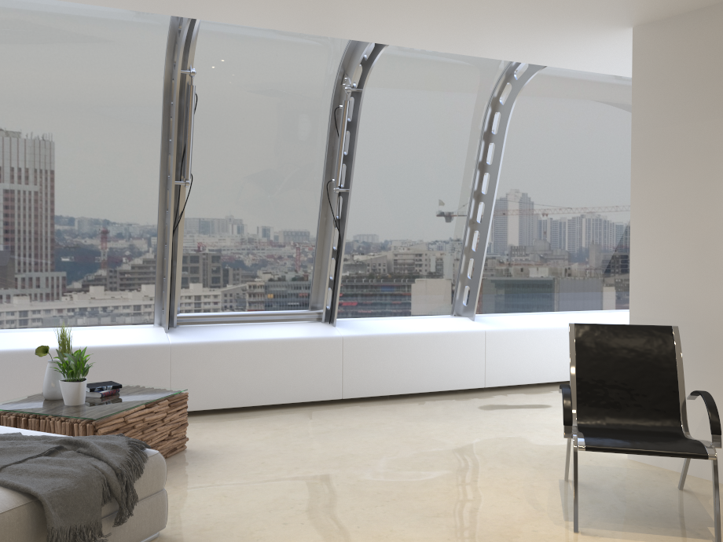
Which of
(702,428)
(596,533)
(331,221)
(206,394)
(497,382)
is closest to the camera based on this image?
(596,533)

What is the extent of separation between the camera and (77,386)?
4.28m

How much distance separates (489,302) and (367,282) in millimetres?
1498

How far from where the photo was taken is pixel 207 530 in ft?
11.3

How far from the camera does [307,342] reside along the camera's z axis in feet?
20.4

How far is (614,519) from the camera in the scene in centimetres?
365

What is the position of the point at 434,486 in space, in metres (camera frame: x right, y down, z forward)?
(0.43, 1.28, 4.14)

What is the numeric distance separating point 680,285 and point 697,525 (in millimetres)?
1509

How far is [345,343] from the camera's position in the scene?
637cm

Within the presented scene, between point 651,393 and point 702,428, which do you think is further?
point 702,428

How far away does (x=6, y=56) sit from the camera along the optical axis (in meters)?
5.10

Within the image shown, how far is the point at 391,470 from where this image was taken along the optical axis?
4.43 metres

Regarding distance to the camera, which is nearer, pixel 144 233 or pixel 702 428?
pixel 702 428

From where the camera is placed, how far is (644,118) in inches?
182

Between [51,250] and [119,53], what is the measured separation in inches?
66.1

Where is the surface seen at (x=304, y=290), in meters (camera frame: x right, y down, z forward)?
(-0.55, 0.18, 6.67)

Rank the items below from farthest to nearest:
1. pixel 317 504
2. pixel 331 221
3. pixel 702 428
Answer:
pixel 331 221 > pixel 702 428 > pixel 317 504

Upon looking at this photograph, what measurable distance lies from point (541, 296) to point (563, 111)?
2.04 metres

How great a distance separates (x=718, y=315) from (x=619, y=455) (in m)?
1.21

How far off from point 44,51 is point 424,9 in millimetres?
2891

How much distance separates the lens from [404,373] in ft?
21.7

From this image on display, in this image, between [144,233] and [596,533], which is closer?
[596,533]

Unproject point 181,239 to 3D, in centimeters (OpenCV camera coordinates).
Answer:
(-156, -27, 601)
